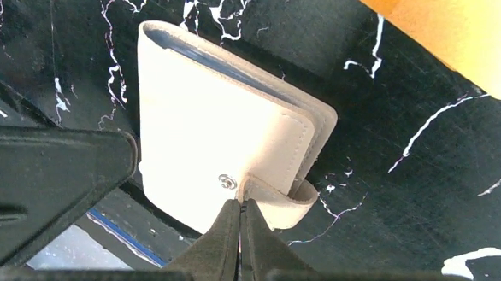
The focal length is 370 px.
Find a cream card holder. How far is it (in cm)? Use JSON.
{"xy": [235, 128], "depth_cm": 13.8}
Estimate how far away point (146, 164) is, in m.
0.191
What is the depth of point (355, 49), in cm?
11.2
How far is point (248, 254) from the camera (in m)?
0.089
